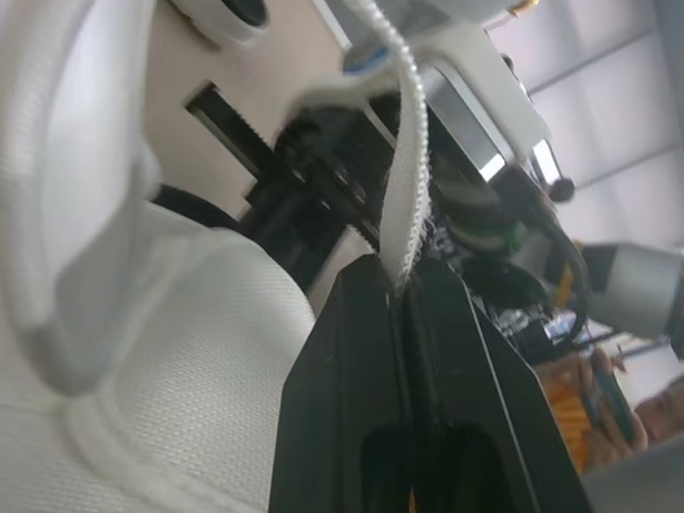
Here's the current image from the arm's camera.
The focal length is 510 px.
From the camera, how far is point x=220, y=366? Round it.
Answer: 11 centimeters.
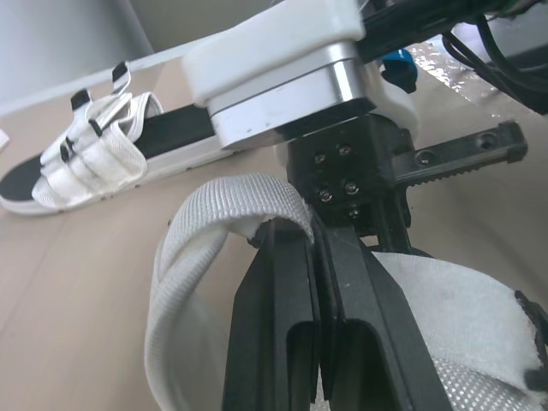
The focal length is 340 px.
From the camera, how far is point x=330, y=235? Round it.
Answer: 8 centimeters.
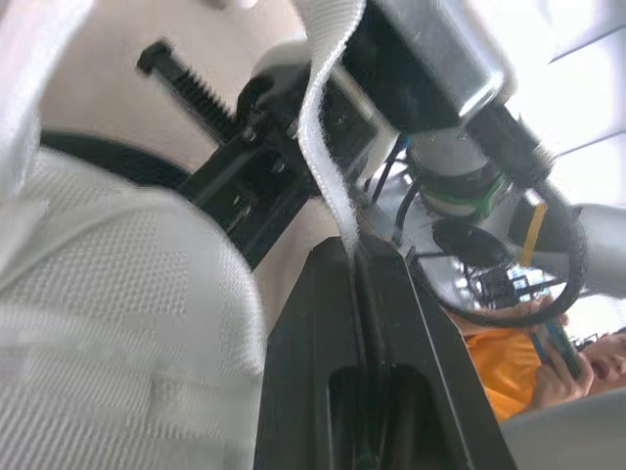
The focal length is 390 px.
From the camera, how far is point x=223, y=177? Round it.
Answer: 12 centimeters.
